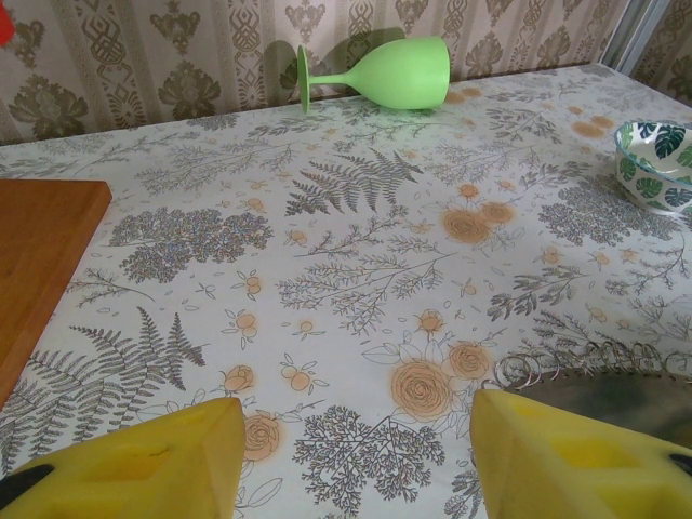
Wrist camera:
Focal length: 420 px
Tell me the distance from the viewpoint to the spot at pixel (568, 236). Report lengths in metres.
0.389 m.
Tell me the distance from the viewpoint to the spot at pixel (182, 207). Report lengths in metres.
0.379 m.
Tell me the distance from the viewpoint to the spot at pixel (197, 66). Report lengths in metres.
0.469 m.
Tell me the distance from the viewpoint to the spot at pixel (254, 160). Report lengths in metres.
0.438 m.
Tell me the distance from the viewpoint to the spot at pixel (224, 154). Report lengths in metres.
0.442 m.
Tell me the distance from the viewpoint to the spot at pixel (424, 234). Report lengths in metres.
0.376 m.
